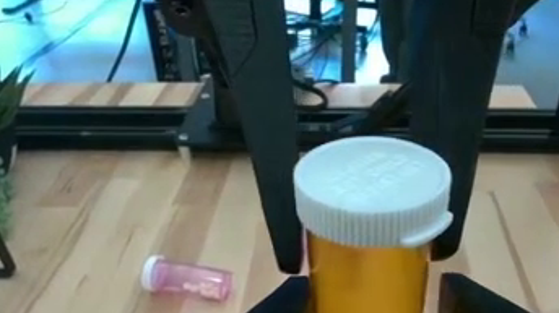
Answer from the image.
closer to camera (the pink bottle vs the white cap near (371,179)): white cap
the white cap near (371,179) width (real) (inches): 1.0
